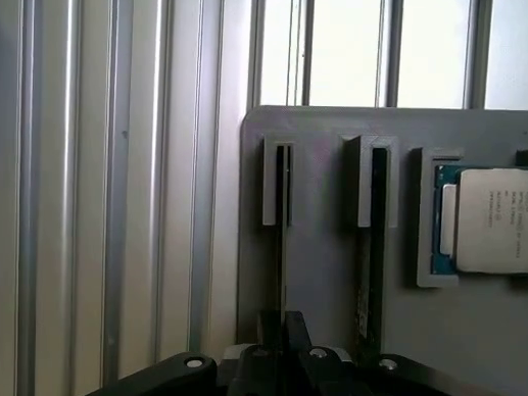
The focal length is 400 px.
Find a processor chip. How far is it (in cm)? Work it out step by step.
Position in the image: (499, 220)
Endpoints: (501, 274), (506, 169)
Size in the image = √((506 - 501)² + (274 - 169)²) = 105 px
Physical size ≈ 4.2 cm
Depth = focal length · physical size / size in the image = 400 · 4.2 / 105 = 16.0 cm
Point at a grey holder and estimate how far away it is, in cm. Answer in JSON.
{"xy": [331, 297], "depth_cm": 17.6}
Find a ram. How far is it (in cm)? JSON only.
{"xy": [281, 213], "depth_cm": 15.3}
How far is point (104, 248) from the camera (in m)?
0.183
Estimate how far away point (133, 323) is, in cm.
18.4
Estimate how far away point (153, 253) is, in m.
0.183
